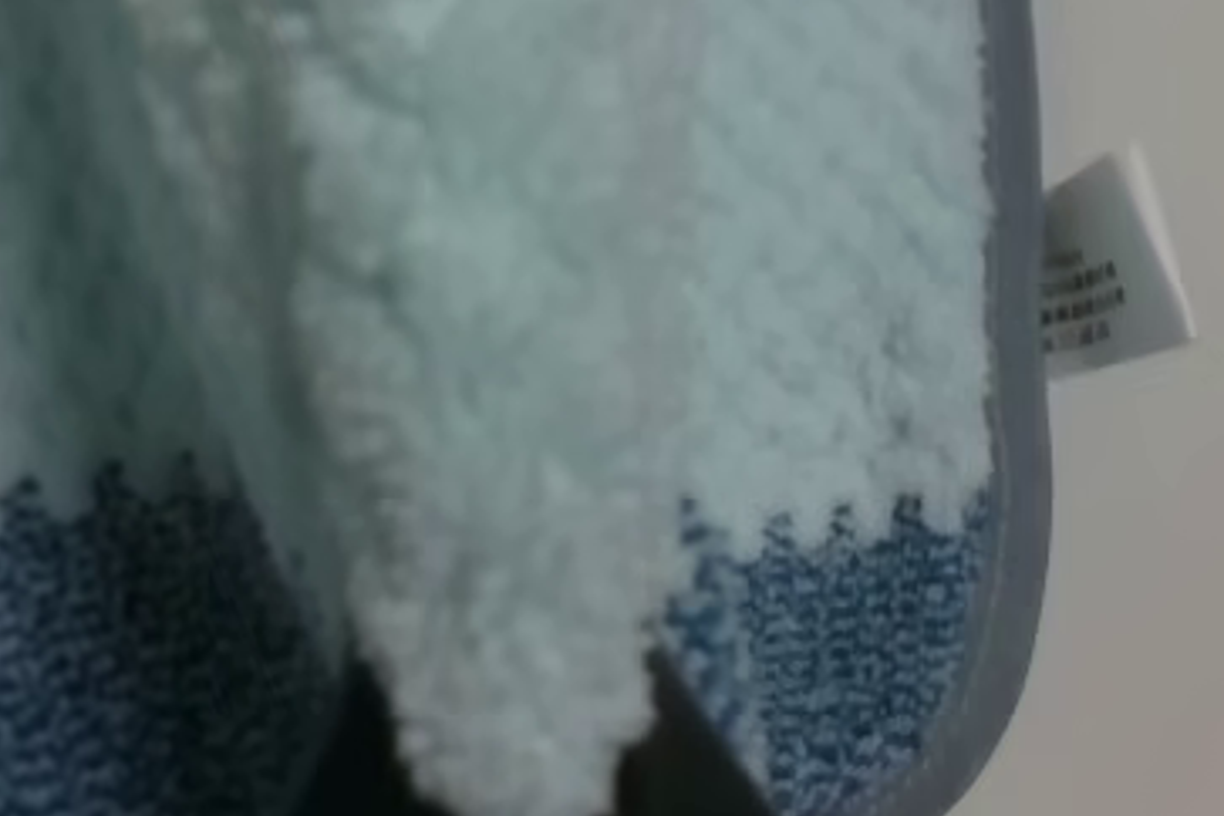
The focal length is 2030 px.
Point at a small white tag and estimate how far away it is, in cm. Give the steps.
Pixel: (1111, 281)
Endpoints: (1070, 178), (1125, 359)
Size in the image = sqrt((1125 - 1070)^2 + (359 - 178)^2) = 189 px
Physical size ≈ 1.9 cm
Distance = focal length * physical size / size in the image = 2030 * 1.9 / 189 = 20.4 cm
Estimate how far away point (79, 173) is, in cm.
16.3
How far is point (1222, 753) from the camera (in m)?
0.244
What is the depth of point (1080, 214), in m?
0.203
